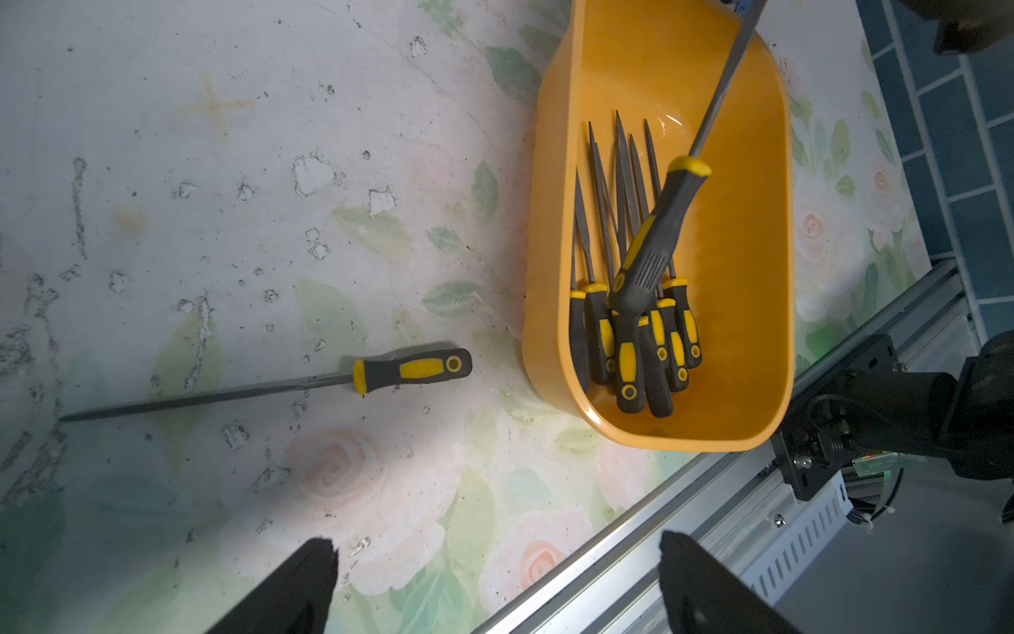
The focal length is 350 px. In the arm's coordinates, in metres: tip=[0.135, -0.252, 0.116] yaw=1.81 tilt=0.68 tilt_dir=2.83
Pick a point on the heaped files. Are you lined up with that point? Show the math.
Heaped files: pixel (631, 340)
Spot straight below the gripper: (422, 450)
Gap right in the image ~ 0.118 m
Gap up in the image ~ 0.057 m
Image right, in the arm's axes = (cos(yaw), sin(yaw)) = (cos(1.81), sin(1.81)) = (-0.237, 0.972)
Image up, in the arm's axes = (-sin(yaw), cos(yaw)) = (-0.972, -0.237)
Move = gap right * image right + gap up * image up = 0.118 * (-0.237, 0.972) + 0.057 * (-0.972, -0.237) = (-0.083, 0.101) m
Target = tip + move = (0.135, -0.252) + (-0.083, 0.101) = (0.052, -0.151) m
Distance to move = sqrt((-0.083)**2 + 0.101**2) = 0.131 m
Lined up (within 0.02 m)? 0.131 >= 0.02, so no
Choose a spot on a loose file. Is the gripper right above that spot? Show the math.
Loose file: pixel (384, 373)
Spot straight below the gripper: (422, 450)
Gap right in the image ~ -0.021 m
Gap up in the image ~ 0.039 m
Image right, in the arm's axes = (cos(yaw), sin(yaw)) = (cos(1.81), sin(1.81)) = (-0.237, 0.972)
Image up, in the arm's axes = (-sin(yaw), cos(yaw)) = (-0.972, -0.237)
Move = gap right * image right + gap up * image up = -0.021 * (-0.237, 0.972) + 0.039 * (-0.972, -0.237) = (-0.033, -0.030) m
Target = tip + move = (0.135, -0.252) + (-0.033, -0.030) = (0.102, -0.282) m
Distance to move = sqrt((-0.033)**2 + (-0.030)**2) = 0.045 m
Lined up (within 0.02 m)? 0.045 >= 0.02, so no
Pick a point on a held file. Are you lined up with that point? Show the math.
Held file: pixel (658, 241)
Spot straight below the gripper: (422, 450)
Gap right in the image ~ 0.111 m
Gap up in the image ~ 0.104 m
Image right, in the arm's axes = (cos(yaw), sin(yaw)) = (cos(1.81), sin(1.81)) = (-0.237, 0.972)
Image up, in the arm's axes = (-sin(yaw), cos(yaw)) = (-0.972, -0.237)
Move = gap right * image right + gap up * image up = 0.111 * (-0.237, 0.972) + 0.104 * (-0.972, -0.237) = (-0.127, 0.083) m
Target = tip + move = (0.135, -0.252) + (-0.127, 0.083) = (0.008, -0.169) m
Distance to move = sqrt((-0.127)**2 + 0.083**2) = 0.152 m
Lined up (within 0.02 m)? 0.152 >= 0.02, so no
